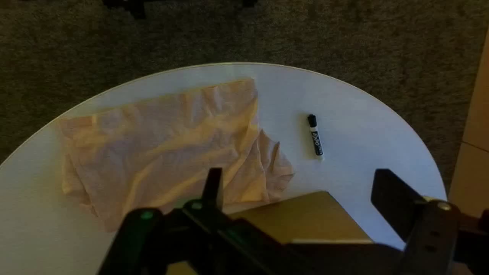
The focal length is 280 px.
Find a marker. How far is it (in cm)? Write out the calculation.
Position in the image: (316, 137)
Edge pixels: (310, 114), (319, 156)
Apparent size = √((319 - 310)² + (156 - 114)²) = 43 px
Physical size ≈ 10.6 cm
Distance = focal length × physical size / apparent size = 280 × 10.6 / 43 = 69.0 cm
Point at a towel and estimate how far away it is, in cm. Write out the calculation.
Position in the image: (168, 144)
Edge pixels: (63, 176), (268, 138)
Apparent size = √((268 - 63)² + (176 - 138)²) = 208 px
Physical size ≈ 44.2 cm
Distance = focal length × physical size / apparent size = 280 × 44.2 / 208 = 59.5 cm
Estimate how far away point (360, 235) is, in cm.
56.2
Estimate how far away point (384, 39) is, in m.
1.361
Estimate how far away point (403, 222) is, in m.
0.130
